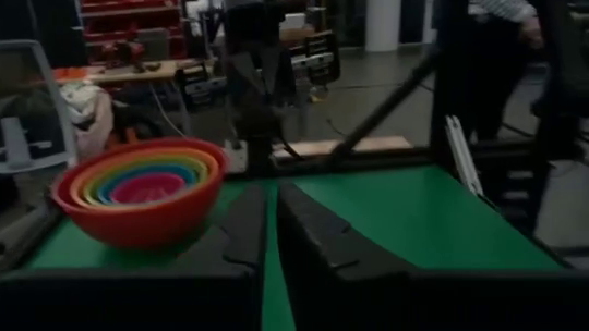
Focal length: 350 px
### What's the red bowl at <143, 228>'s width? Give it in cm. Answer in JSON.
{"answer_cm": 21.2}

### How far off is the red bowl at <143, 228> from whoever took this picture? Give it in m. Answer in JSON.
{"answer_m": 0.463}

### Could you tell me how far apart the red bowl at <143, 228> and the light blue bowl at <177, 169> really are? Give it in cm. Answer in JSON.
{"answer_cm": 17.8}

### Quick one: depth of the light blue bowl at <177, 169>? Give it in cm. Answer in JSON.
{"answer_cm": 62.9}

